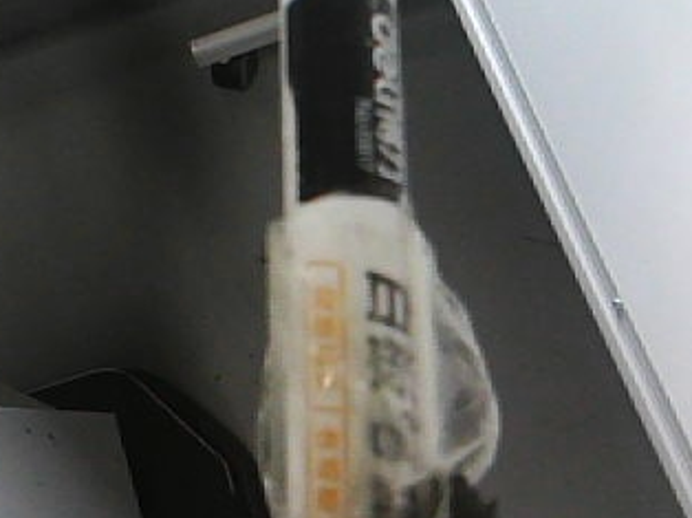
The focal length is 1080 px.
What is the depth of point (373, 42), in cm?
13.2
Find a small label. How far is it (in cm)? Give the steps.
Location: (342, 27)
Opposite edges: (295, 97), (402, 91)
Size in pixels = √((402 − 295)² + (97 − 91)²) = 107 px
Actual size ≈ 1.3 cm
Distance = focal length × actual size ÷ size in pixels = 1080 × 1.3 ÷ 107 = 13.1 cm
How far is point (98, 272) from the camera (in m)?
1.233
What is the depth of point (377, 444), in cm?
11.4
